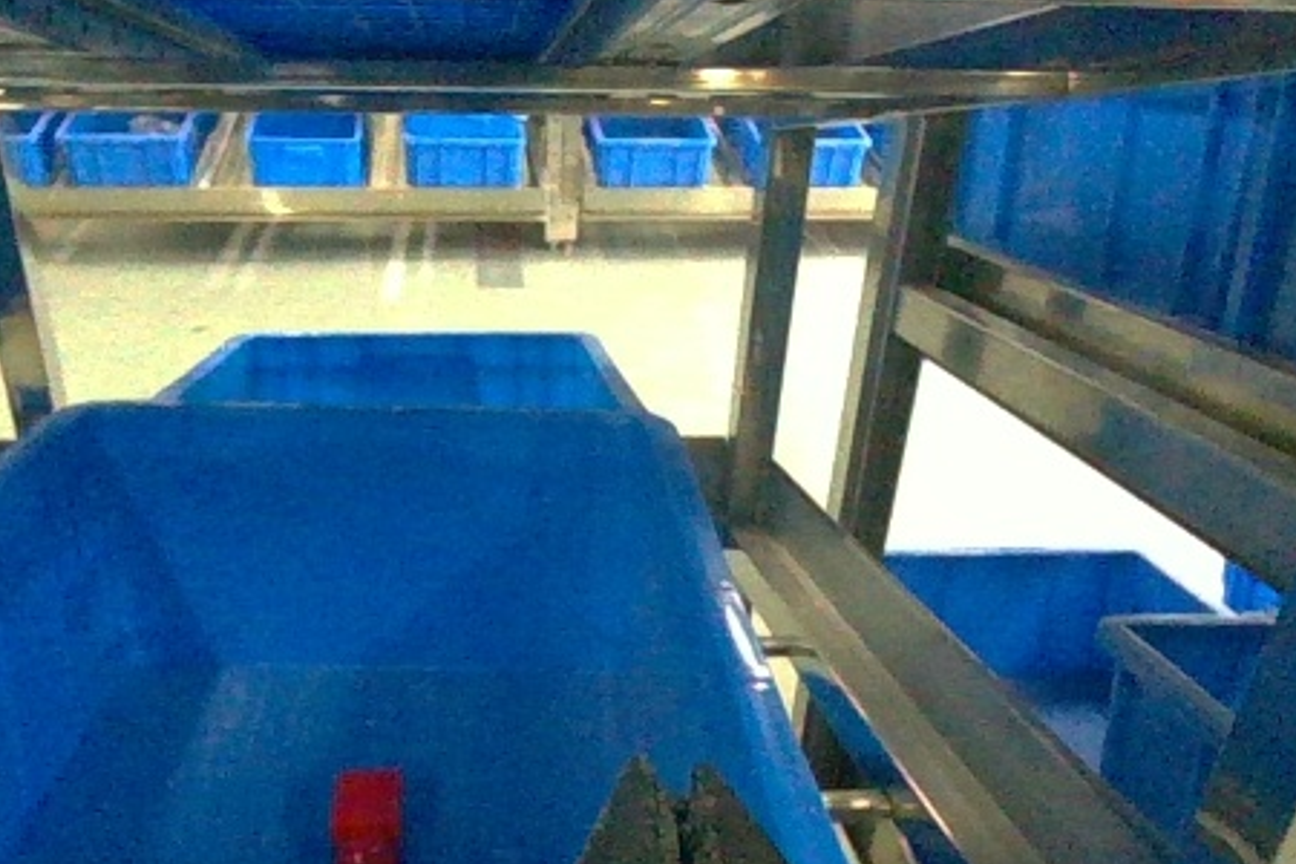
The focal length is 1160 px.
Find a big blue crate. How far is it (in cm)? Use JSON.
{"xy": [324, 370], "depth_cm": 103.5}
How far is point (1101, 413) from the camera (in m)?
0.69
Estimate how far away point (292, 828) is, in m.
0.56
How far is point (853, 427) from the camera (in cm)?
102.4
